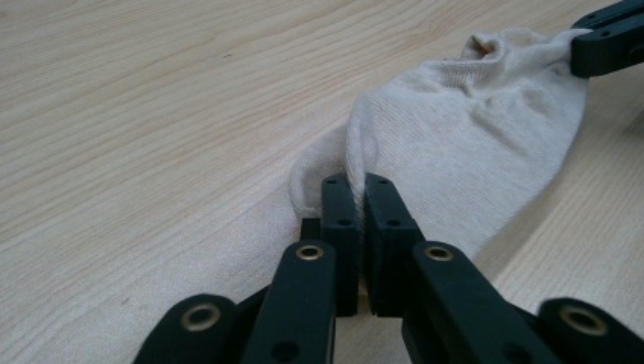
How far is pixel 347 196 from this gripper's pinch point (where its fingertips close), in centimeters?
2.1

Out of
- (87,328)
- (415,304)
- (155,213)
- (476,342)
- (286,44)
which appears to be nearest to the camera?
(476,342)

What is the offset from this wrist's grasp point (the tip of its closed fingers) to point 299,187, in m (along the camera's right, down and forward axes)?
(-0.019, -0.005, 0.020)

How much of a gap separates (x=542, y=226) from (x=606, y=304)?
0.036 m

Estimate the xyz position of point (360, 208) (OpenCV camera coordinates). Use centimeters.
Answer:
(1.1, 0.8, 9.6)

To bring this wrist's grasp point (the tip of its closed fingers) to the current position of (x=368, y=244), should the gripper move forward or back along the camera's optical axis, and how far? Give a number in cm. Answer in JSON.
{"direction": "back", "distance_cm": 2.7}

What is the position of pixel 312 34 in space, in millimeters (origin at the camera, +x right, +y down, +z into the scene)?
(-7, -100, 220)

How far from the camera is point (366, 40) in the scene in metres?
0.221

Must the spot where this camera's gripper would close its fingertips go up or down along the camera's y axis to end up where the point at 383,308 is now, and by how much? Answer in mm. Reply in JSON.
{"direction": "down", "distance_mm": 23}

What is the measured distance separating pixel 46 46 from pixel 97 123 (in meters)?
0.078

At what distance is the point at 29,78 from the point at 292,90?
141mm

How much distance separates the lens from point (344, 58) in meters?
0.208

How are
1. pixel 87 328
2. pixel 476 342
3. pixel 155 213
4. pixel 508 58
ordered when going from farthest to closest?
1. pixel 508 58
2. pixel 155 213
3. pixel 87 328
4. pixel 476 342

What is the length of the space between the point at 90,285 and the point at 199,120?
0.088 m

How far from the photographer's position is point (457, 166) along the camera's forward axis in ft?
0.441

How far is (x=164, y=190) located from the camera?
0.143 metres

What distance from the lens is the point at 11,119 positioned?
0.520ft

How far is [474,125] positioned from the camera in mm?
151

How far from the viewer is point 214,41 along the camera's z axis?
0.207m

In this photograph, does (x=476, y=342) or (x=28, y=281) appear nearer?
(x=476, y=342)

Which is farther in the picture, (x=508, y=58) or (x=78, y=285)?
(x=508, y=58)

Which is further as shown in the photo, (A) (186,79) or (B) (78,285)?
(A) (186,79)

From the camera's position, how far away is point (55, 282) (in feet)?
0.386

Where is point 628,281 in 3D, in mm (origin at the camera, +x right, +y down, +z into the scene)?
(127, 41, 136)

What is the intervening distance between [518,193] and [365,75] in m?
0.113

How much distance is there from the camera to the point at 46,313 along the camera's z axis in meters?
0.112

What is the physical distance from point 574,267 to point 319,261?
0.129 m
